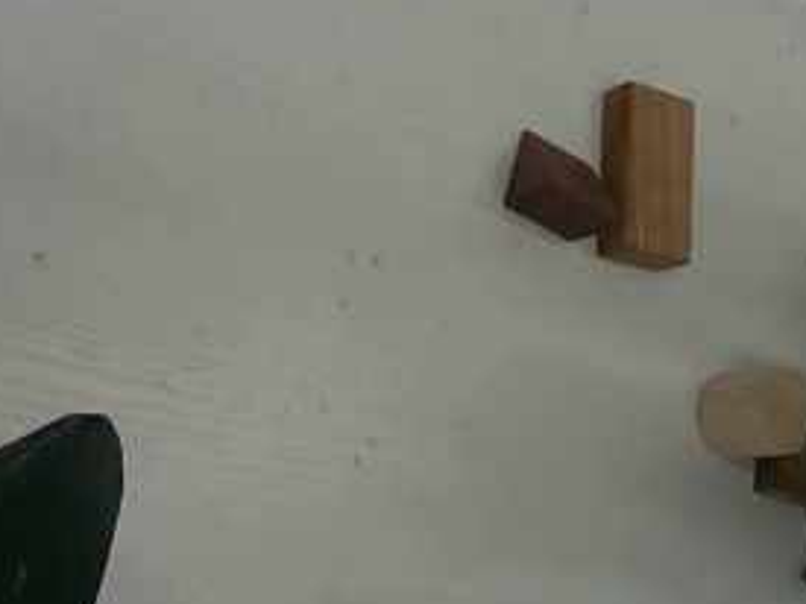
Prompt: Does the width of the brown rectangular block at (x=649, y=133) fall short of 6.7 cm?
Response: yes

Prompt: Would the dark block at (x=558, y=192) be narrow enough for fingers opened to 3.8 cm?
Response: yes

Prompt: Picture the camera frozen in place: which way must the dark block at (x=558, y=192) move to reach the horizontal centre of the image?
Response: left

Prompt: Hey, how would you shift the brown rectangular block at (x=649, y=133) so it ends up where the dark block at (x=558, y=192) is? Use the camera's left/right, up/down and forward/back. Give it in cm.
Response: left by 3.2 cm / down by 2.3 cm / back by 3.0 cm

